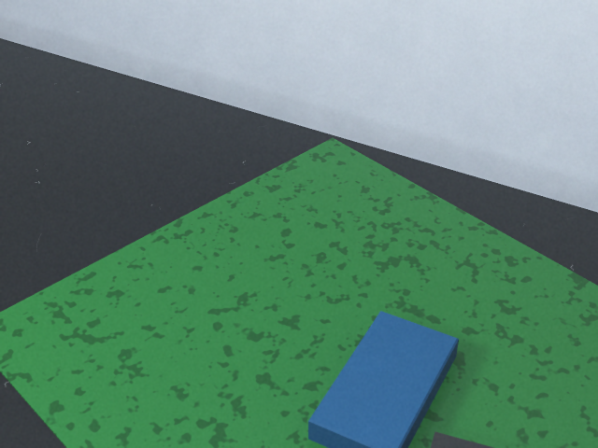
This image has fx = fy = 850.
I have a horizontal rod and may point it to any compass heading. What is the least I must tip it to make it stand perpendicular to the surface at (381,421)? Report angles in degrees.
90°

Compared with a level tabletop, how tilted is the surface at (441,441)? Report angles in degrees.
0°

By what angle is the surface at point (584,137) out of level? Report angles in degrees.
90°

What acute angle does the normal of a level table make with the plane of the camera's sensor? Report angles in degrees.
38°

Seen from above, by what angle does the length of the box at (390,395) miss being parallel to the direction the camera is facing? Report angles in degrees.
28°

